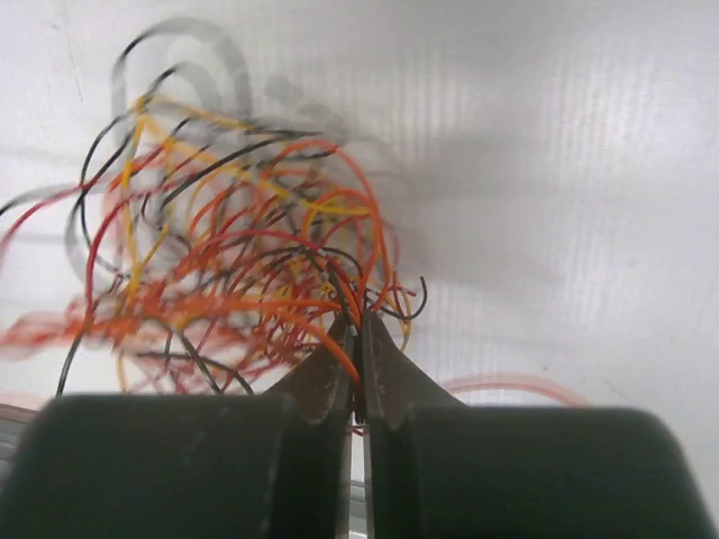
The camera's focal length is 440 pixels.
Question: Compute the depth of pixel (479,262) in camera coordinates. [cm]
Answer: about 18.0 cm

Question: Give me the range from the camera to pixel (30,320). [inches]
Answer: about 10.3 in

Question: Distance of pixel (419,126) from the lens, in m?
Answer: about 0.166 m

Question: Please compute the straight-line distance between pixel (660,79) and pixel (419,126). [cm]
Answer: about 8.0 cm

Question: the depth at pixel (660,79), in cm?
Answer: about 14.0 cm

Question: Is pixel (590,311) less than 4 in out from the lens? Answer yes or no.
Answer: no

